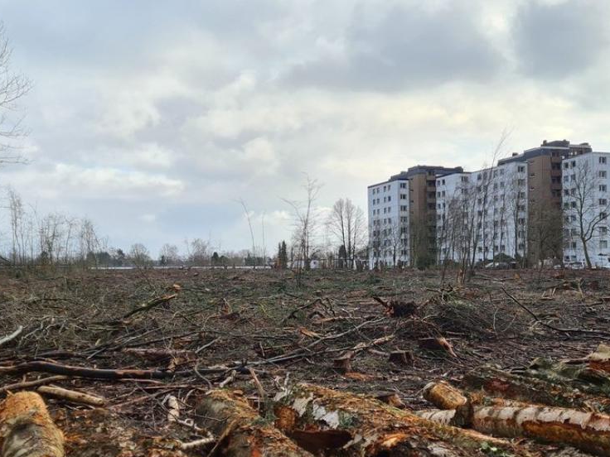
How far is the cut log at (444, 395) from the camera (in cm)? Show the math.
Opposite edges: (426, 384), (464, 405)
Real size: about 37.7 cm
Size in pixels = sqrt((464 - 426)^2 + (405 - 384)^2) = 43 px
Focal length: about 540 px
Distance from the camera = focal length * real size / size in pixels = 540 * 37.7 / 43 = 473.4 cm
